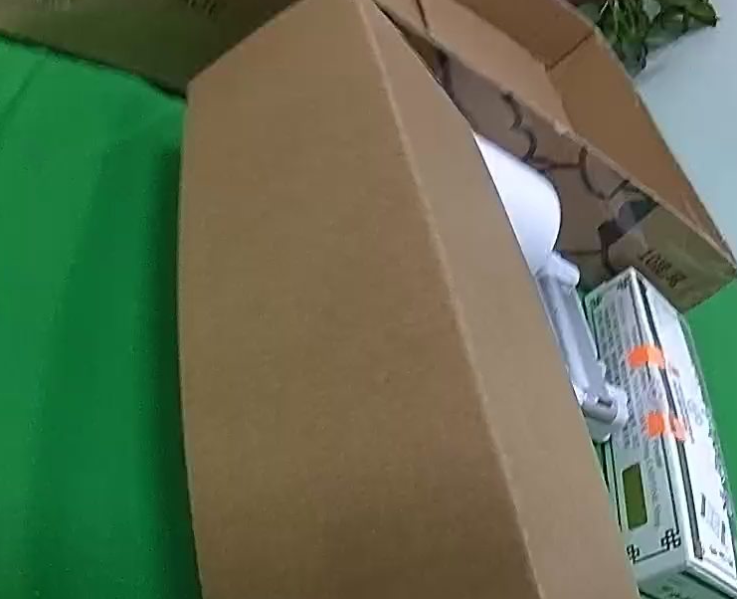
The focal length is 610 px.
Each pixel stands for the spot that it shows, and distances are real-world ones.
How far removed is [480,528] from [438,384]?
26 millimetres

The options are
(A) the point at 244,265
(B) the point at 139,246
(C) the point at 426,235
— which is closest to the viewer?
(C) the point at 426,235

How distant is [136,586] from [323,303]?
0.279ft

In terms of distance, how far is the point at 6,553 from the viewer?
119 mm

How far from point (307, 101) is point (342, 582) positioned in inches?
4.65

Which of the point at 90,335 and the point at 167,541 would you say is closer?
the point at 167,541

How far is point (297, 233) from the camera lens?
0.441ft

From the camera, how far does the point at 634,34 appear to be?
3.590 feet

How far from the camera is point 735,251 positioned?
2.851ft

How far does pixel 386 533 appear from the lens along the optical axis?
0.094 metres

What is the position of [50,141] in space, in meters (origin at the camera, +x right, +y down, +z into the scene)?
(-0.118, -0.065, 0.202)

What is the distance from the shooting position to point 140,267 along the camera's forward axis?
0.632 ft

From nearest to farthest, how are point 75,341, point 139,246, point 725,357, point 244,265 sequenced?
point 244,265, point 75,341, point 139,246, point 725,357

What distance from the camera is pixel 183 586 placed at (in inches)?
5.51

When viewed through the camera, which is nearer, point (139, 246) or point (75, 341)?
point (75, 341)

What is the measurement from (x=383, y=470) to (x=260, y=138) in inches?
3.89

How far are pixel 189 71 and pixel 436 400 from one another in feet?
0.725

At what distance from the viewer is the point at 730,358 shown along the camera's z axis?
49.8cm

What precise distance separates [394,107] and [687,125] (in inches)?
43.73

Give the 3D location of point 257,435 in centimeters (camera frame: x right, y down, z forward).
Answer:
(-2.2, 2.6, 11.6)

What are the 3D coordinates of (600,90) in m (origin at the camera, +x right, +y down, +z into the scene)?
(0.204, -0.206, 0.520)

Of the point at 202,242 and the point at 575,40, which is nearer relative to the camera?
the point at 202,242

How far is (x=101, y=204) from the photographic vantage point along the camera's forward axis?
7.83 inches
